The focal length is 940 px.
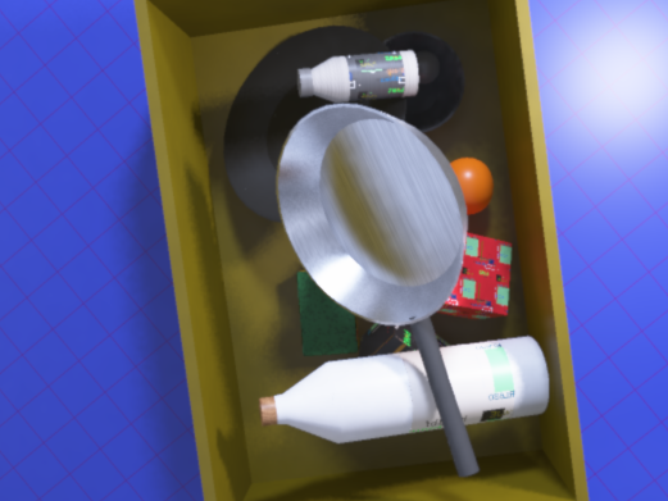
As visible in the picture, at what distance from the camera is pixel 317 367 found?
119.5cm

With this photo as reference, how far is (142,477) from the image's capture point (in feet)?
3.993

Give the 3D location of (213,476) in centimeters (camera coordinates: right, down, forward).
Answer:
(-12.8, 23.9, 99.1)

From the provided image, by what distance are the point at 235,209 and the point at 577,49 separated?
472 mm

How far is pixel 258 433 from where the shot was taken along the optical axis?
47.36 inches

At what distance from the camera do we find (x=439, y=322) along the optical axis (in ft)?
3.884

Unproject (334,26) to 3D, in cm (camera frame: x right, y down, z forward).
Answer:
(0.0, -27.2, 114.0)

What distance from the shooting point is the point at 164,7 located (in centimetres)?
102.0

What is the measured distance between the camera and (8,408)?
1224 millimetres

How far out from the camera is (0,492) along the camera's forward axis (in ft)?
4.033

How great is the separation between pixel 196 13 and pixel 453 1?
0.322m

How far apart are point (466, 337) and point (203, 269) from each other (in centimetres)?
34.5

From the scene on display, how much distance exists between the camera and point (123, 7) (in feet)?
3.923

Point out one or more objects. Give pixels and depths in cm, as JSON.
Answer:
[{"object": "bottle", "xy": [408, 392], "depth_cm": 98.8}, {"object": "pan", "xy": [378, 229], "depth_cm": 100.6}, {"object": "sponge", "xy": [323, 322], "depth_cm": 116.1}]

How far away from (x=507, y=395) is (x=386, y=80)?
36.5cm
